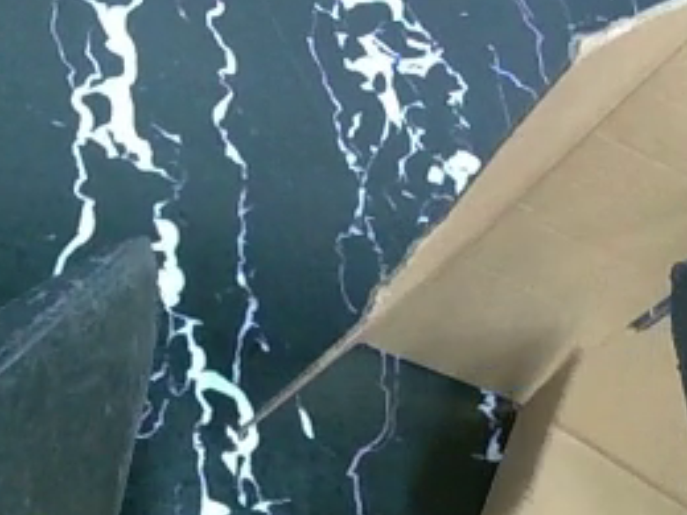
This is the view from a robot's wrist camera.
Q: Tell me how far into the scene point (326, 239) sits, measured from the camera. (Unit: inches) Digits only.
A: 14.1
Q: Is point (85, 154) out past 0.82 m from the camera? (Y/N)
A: N.
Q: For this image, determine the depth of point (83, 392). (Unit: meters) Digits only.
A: 0.123
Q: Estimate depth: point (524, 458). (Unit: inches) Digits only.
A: 13.2
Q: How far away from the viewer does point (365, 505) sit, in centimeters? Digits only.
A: 32.9
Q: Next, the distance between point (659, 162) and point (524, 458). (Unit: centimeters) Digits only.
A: 12.1
